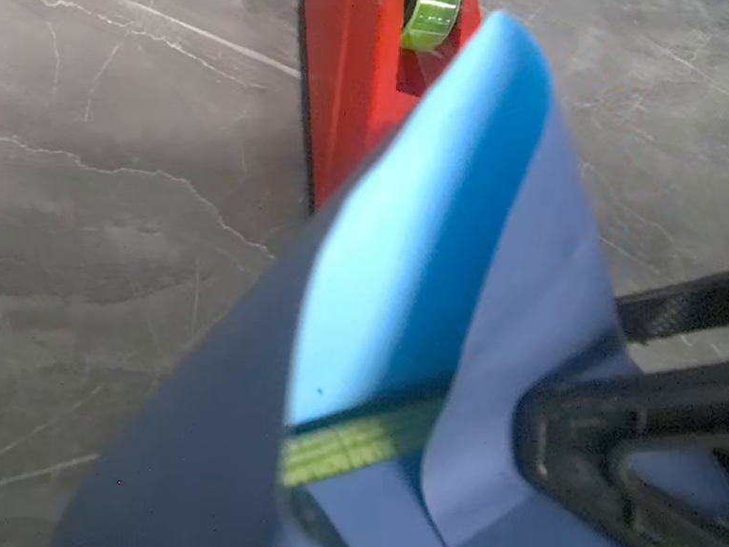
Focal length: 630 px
> Say the depth of the spot at pixel (57, 78). Answer in centimetres. Number only.
25.7
> Say the depth of the spot at pixel (387, 65). Answer in centimetres. Number only.
28.7
> how far the spot at pixel (275, 118) from the spot at pixel (74, 177)
Answer in centimetres. Number only.
11.2
> Which is farther from the spot the photo was taken from, the spot at pixel (74, 177) or the spot at pixel (275, 118)?
spot at pixel (275, 118)
> Tell me how far into the scene the spot at pixel (93, 238) sits, measured from the camera. Answer in centimetres. Number only.
24.0
> What's the camera depth reading for the spot at pixel (453, 8) in centimetres? Number only.
29.8
> So how far away from us is the spot at pixel (41, 386) in this picture in centimetres? Number only.
21.0
> Estimate the distance that separates the spot at pixel (453, 8) and the spot at pixel (387, 65). Answer in centimetres. Number only.
3.9
